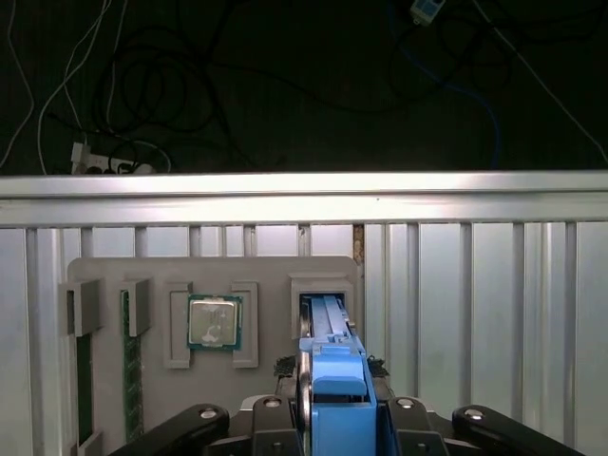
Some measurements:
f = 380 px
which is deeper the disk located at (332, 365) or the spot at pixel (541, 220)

The spot at pixel (541, 220).

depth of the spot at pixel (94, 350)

0.265 meters.

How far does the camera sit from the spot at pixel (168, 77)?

1.078 meters.

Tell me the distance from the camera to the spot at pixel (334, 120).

1.089 meters.

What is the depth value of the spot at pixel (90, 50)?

1.079 meters.

